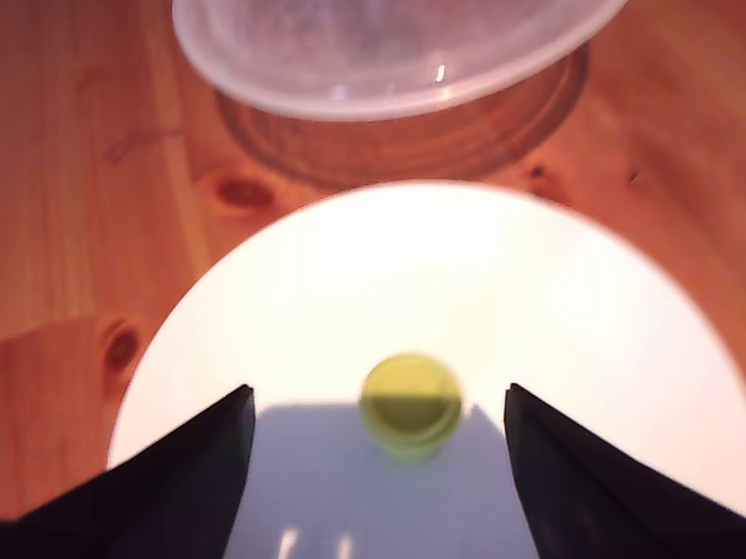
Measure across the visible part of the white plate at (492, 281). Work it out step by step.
Actual size ≈ 20.0 cm
Opposite edges: (129, 390), (743, 383)
Size in pixels = √((743 − 129)² + (390 − 383)²) = 614 px
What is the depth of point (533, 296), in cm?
22.7
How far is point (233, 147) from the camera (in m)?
0.287
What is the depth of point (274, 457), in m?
0.202
